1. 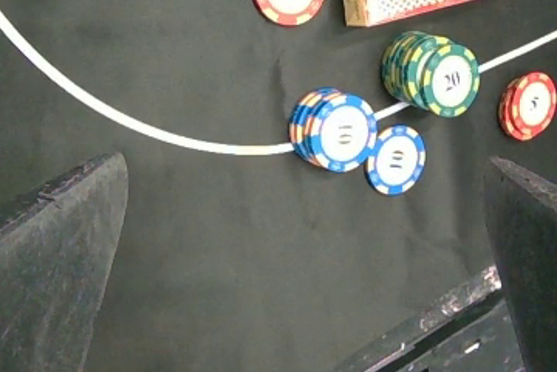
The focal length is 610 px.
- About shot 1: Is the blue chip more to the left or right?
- right
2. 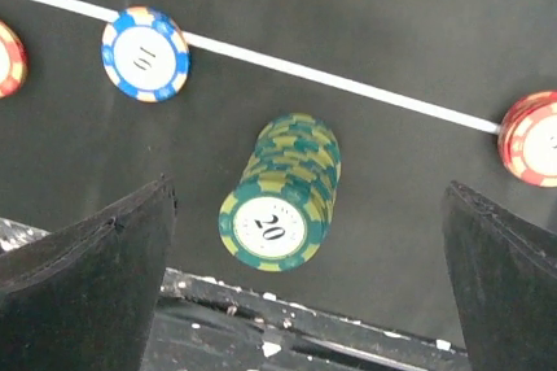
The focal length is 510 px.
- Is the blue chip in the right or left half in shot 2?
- left
